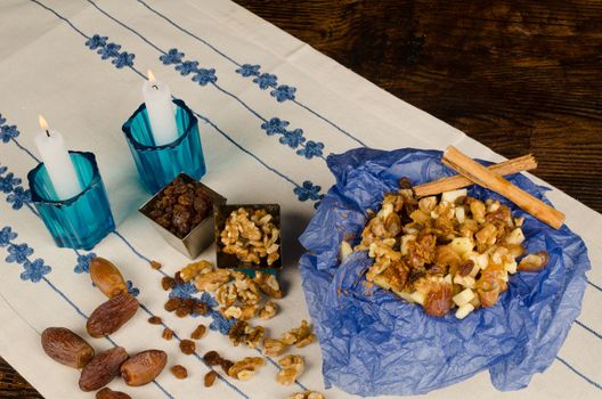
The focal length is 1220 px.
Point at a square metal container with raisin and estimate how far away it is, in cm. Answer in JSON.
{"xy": [196, 228], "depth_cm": 91.4}
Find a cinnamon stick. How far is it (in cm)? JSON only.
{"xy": [502, 187], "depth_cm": 85.6}
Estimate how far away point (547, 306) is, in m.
0.827
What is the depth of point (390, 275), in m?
0.831
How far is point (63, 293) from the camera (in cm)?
93.3
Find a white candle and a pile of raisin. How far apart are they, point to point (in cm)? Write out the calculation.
White candle: pixel (57, 162), depth ≈ 89.7 cm
Pile of raisin: pixel (180, 208), depth ≈ 91.5 cm
Offset across the image ≈ 9.5 cm
Depth offset = 91.5 − 89.7 = 1.8 cm
Distance = √(offset across the image² + depth offset²) = √(9.5² + 1.8²) = 9.7 cm
